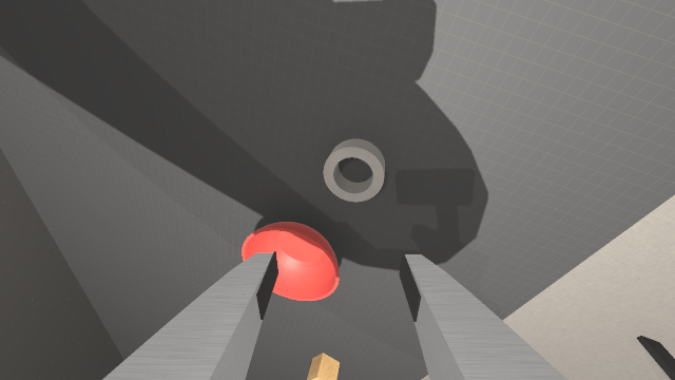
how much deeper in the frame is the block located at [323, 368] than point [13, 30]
Approx. 16.4 cm.
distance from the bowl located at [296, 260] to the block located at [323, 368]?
Approx. 22.4 cm.
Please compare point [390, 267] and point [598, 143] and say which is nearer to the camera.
Point [598, 143].
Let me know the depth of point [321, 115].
Approx. 18.4 cm.
